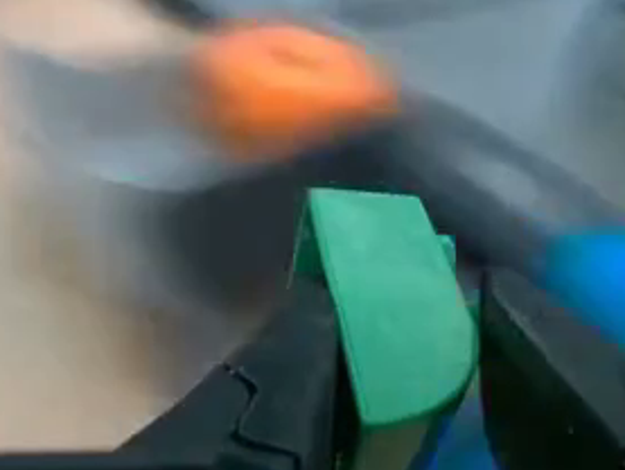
Question: Which lies at a shorter distance from the camera: the green block at (386, 297) or point (553, 7)?
Answer: Should be the green block at (386, 297).

Question: If I'm looking through this camera, how far away is point (502, 172)?
Answer: Maybe 38.5 cm.

Question: ok so point (608, 193) and point (445, 44), which one is further away from the camera in this shot
Answer: Point (445, 44), by depth.

Question: How far does the camera sit from point (244, 129)?
Answer: Depth: 38.6 cm.

Question: If I'm looking through this camera, how far away is point (109, 59)?
Answer: The depth is 39.8 cm.

